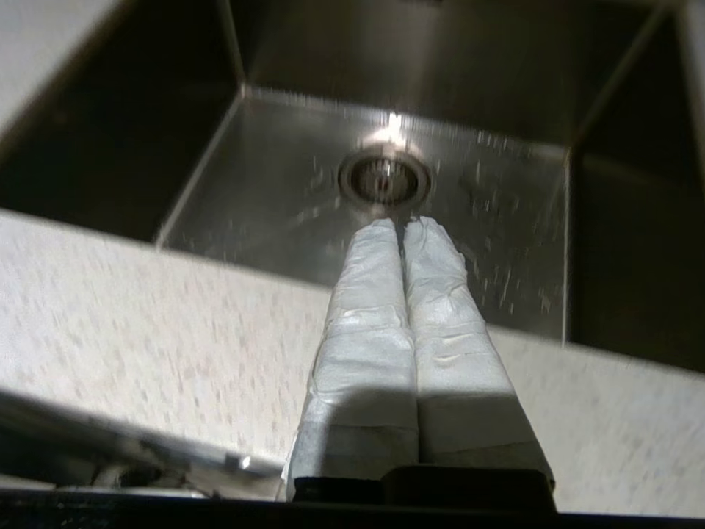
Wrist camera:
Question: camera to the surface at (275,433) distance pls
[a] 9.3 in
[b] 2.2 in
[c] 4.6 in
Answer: a

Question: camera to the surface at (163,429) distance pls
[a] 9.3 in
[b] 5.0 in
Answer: a

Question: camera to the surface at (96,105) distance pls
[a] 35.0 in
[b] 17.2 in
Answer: b

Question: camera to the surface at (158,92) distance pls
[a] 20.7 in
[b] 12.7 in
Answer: a

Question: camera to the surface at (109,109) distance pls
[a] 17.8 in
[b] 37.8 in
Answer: a

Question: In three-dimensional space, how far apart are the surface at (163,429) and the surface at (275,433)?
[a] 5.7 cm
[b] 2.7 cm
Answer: a

